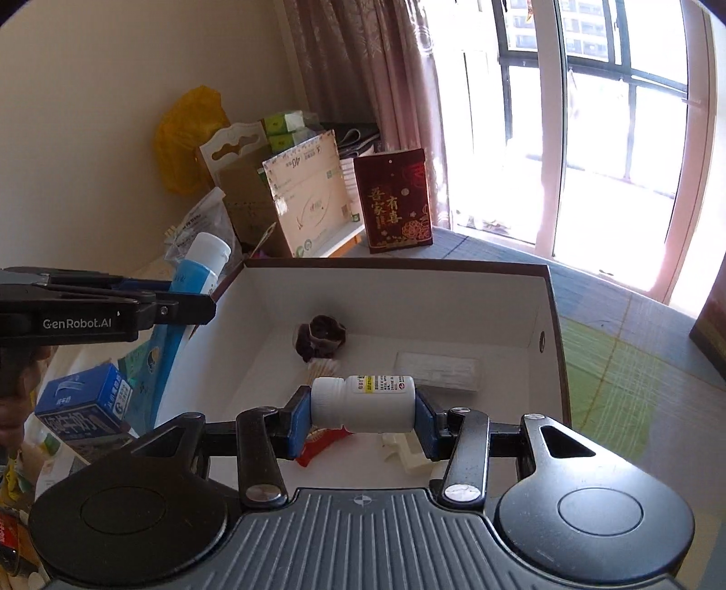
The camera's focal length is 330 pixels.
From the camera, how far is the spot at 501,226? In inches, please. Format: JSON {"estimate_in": 69.8}
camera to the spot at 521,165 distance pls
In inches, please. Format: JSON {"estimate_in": 58.2}
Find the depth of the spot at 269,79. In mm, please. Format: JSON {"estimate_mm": 1436}
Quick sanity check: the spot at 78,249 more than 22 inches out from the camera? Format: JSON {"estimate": true}
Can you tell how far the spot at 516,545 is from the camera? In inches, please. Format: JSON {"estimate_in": 1.6}
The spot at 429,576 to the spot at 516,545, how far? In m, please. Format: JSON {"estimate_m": 0.016}
